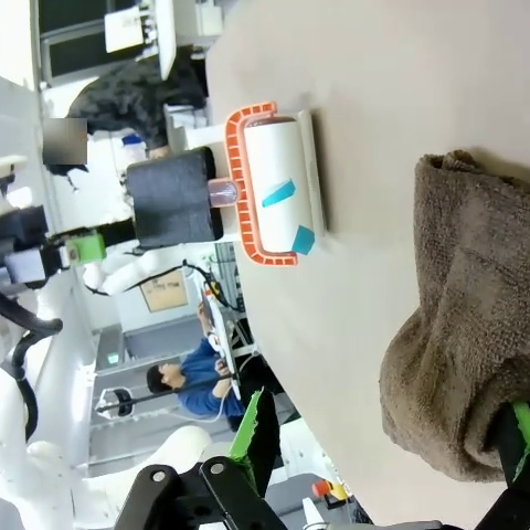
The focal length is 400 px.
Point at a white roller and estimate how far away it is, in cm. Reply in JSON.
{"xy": [274, 144], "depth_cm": 28.7}
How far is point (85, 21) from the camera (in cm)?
385.1
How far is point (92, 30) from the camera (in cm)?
395.2
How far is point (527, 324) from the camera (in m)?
0.12
